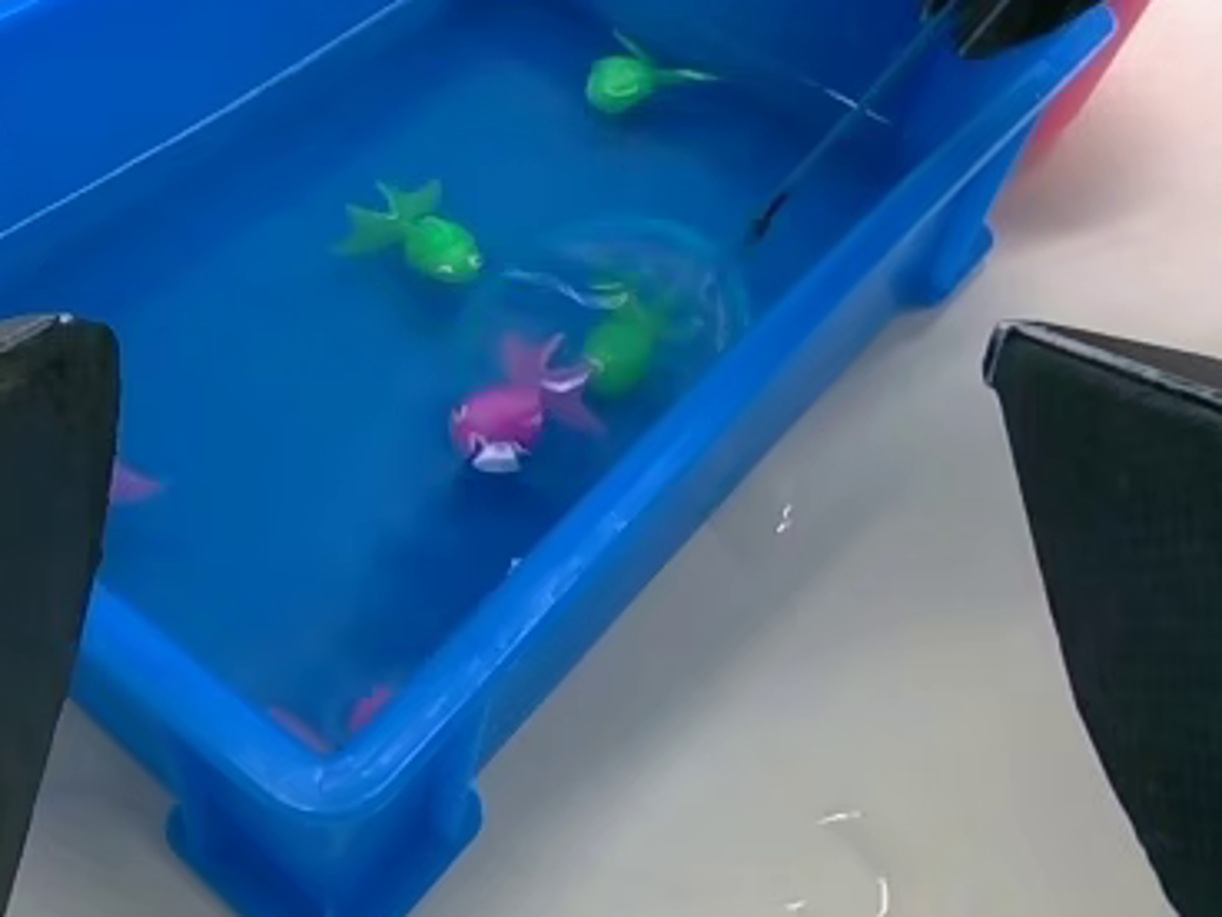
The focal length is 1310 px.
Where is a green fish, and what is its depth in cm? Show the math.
Pixel: (436, 247)
Edges: (346, 208), (472, 241)
Apparent span = sqrt((472 - 346)^2 + (241 - 208)^2) = 130 px
Physical span ≈ 3.4 cm
Distance = focal length * physical span / apparent span = 1310 * 3.4 / 130 = 34.3 cm
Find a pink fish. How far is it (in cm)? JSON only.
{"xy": [496, 423], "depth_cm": 28.9}
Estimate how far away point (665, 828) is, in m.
0.25
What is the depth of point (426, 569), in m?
0.27
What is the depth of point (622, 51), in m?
0.40
